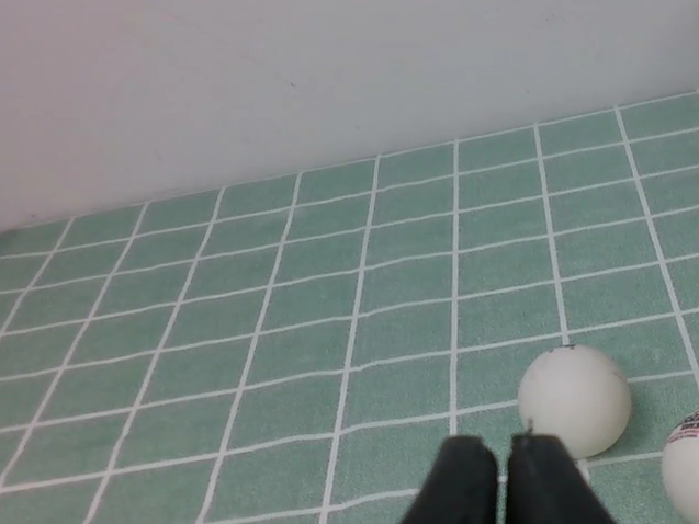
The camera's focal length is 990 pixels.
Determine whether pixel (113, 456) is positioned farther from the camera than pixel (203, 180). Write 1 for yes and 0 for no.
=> 0
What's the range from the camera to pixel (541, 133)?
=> 53.9 cm.
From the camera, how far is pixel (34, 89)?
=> 55.4 cm.
